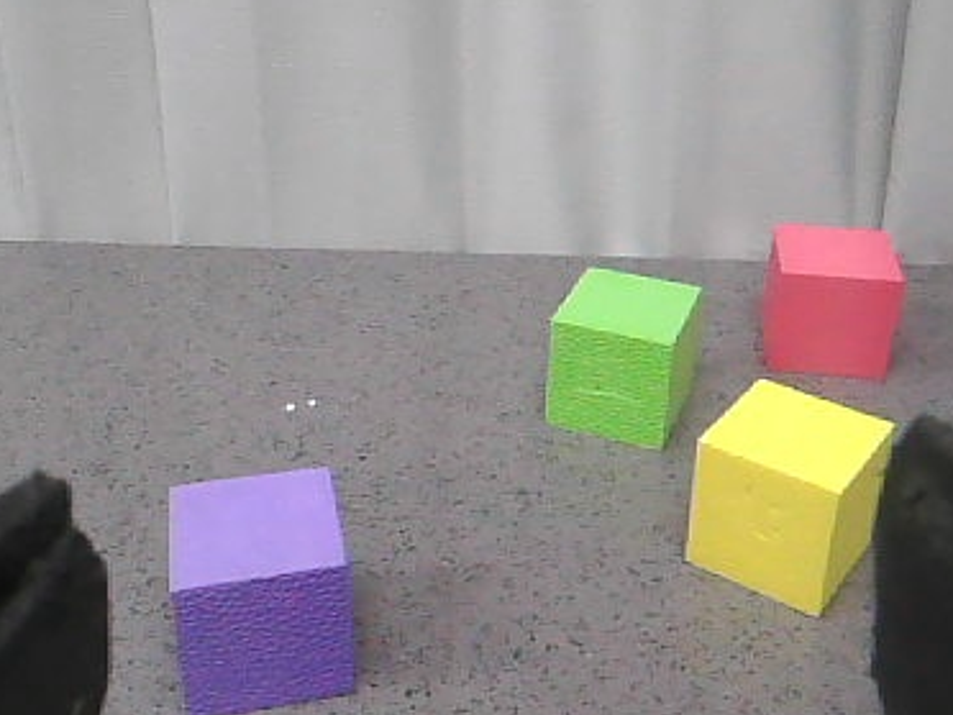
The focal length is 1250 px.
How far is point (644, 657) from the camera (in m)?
0.483
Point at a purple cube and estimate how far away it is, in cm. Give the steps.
Location: (257, 549)
Edge pixels: (247, 479), (276, 702)
Size in the image = sqrt((276 - 247)^2 + (702 - 479)^2) = 225 px
True size: about 8.1 cm
Distance from the camera = focal length * true size / size in the image = 1250 * 8.1 / 225 = 45.0 cm
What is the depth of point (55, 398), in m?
0.635
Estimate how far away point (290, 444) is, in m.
0.603
